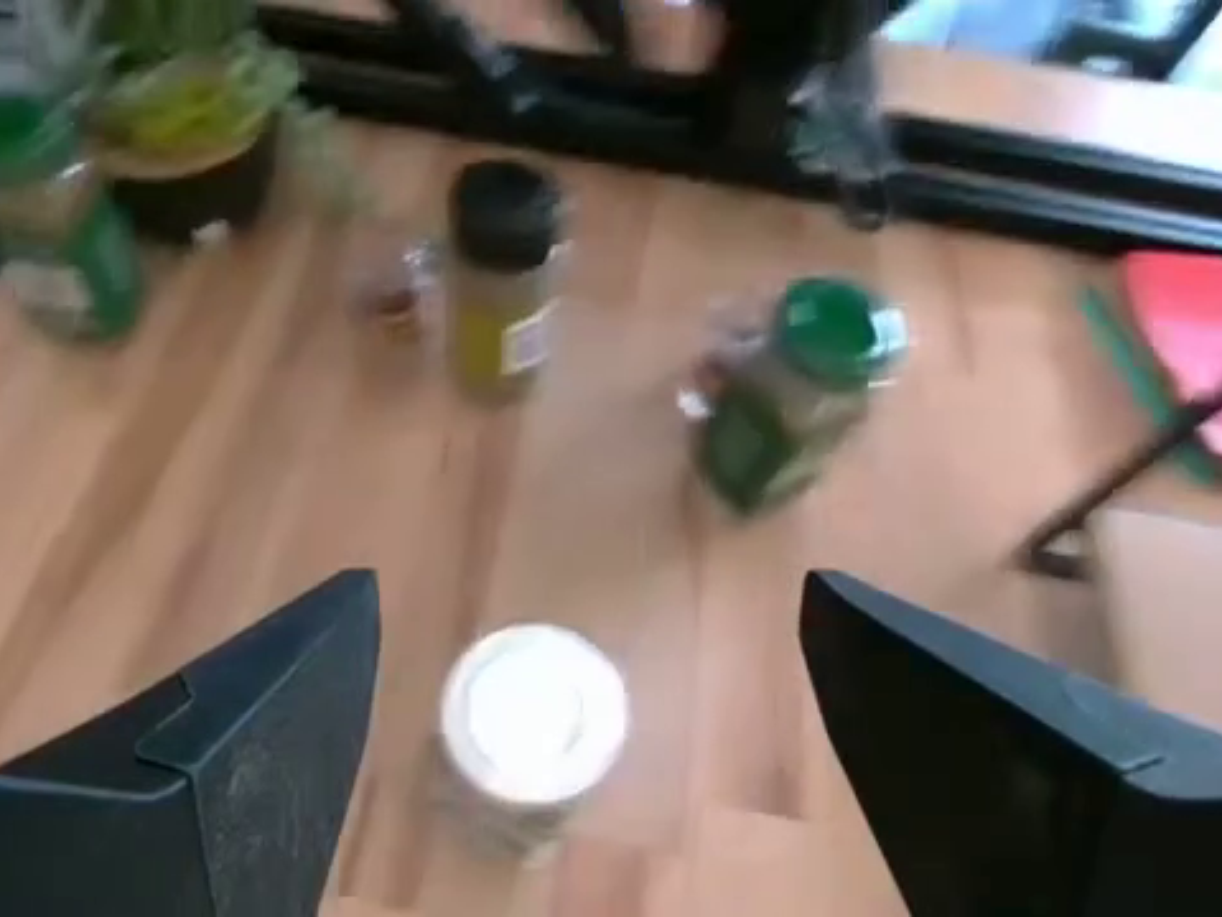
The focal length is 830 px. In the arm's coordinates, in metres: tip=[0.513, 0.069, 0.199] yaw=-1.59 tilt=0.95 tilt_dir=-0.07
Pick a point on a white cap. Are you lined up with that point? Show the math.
White cap: pixel (533, 709)
Going straight down, the gripper lands at: (532, 784)
Offset right in the picture ~ 0.000 m
Offset up in the picture ~ 0.017 m
Picture right, in the arm's axes = (cos(yaw), sin(yaw)) = (cos(-1.59), sin(-1.59)) = (-0.019, -1.000)
Picture up, in the arm's axes = (-sin(yaw), cos(yaw)) = (1.000, -0.019)
Move = offset right * picture right + offset up * picture up = 0.000 * (-0.019, -1.000) + 0.017 * (1.000, -0.019) = (0.017, 0.000) m
New position = tip + move = (0.513, 0.069) + (0.017, 0.000) = (0.530, 0.069) m
Distance to move = sqrt(0.017**2 + 0.000**2) = 0.017 m
Lined up (within 0.02 m)? 0.017 < 0.02, so yes
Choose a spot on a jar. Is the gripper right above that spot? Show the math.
Jar: pixel (47, 220)
Going straight down, the gripper lands at: (532, 784)
Offset right in the picture ~ -0.187 m
Offset up in the picture ~ 0.211 m
Picture right, in the arm's axes = (cos(yaw), sin(yaw)) = (cos(-1.59), sin(-1.59)) = (-0.019, -1.000)
Picture up, in the arm's axes = (-sin(yaw), cos(yaw)) = (1.000, -0.019)
Move = offset right * picture right + offset up * picture up = -0.187 * (-0.019, -1.000) + 0.211 * (1.000, -0.019) = (0.215, 0.183) m
New position = tip + move = (0.513, 0.069) + (0.215, 0.183) = (0.728, 0.252) m
Distance to move = sqrt(0.215**2 + 0.183**2) = 0.282 m
Lined up (within 0.02 m)? 0.282 >= 0.02, so no
